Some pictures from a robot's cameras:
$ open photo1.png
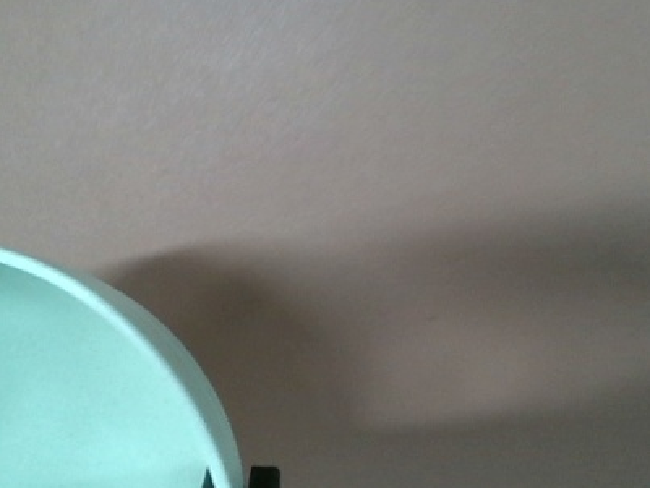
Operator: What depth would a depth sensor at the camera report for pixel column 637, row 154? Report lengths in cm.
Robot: 19.2 cm
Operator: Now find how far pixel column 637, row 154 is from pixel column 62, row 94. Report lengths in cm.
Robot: 18.6 cm
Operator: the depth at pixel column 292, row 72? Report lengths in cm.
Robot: 20.2 cm
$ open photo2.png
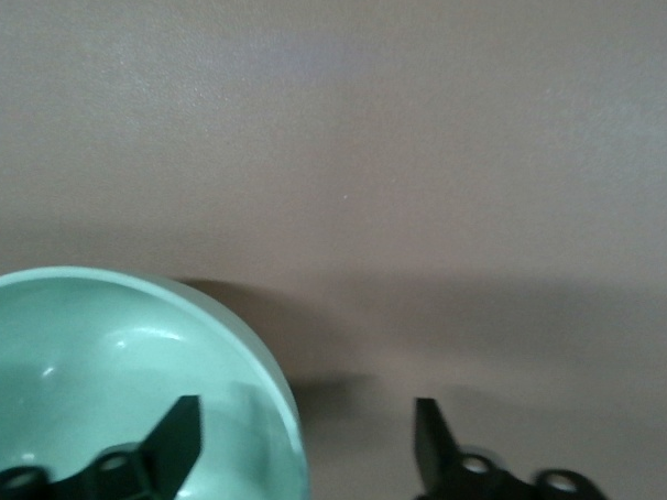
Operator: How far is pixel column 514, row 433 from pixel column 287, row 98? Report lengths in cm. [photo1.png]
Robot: 13.3 cm
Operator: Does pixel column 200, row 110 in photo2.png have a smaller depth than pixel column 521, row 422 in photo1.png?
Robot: yes
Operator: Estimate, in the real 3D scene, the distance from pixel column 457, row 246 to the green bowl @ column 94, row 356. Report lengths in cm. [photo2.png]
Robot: 15.4 cm
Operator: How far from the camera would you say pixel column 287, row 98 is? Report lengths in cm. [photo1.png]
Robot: 20.3 cm
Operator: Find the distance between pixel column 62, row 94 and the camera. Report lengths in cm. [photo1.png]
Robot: 21.3 cm
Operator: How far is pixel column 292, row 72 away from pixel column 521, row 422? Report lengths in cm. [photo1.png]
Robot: 13.6 cm
